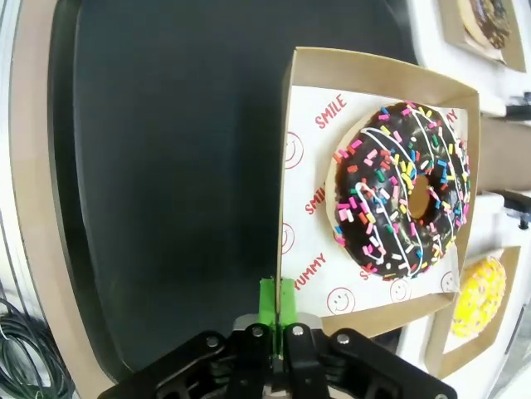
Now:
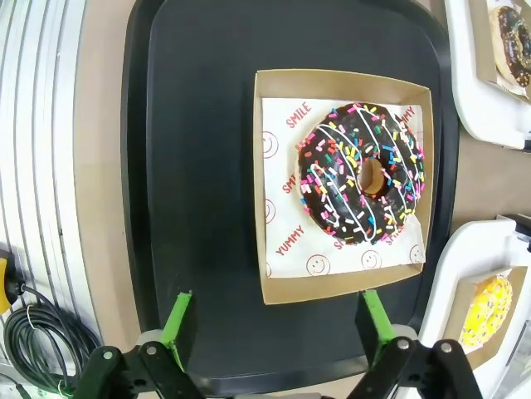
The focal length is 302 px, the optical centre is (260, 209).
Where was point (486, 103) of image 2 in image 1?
[458, 67]
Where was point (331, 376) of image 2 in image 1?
hidden
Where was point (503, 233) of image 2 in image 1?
[490, 209]
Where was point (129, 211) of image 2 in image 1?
[60, 205]
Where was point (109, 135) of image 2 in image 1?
[41, 128]
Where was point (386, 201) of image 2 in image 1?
moved
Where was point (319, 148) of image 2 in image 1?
moved
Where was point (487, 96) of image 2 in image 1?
[458, 59]
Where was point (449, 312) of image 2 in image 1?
hidden
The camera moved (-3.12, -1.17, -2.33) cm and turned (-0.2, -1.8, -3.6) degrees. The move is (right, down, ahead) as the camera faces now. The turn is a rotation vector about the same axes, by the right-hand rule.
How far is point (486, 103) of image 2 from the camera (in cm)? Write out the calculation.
Same point in image 1: (458, 67)
Lens distortion: too large to triangulate
Estimated depth ≈ 22.5 cm
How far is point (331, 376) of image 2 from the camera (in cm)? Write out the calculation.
Same point in image 1: hidden, so can't triangulate
Estimated depth ≈ 23.3 cm
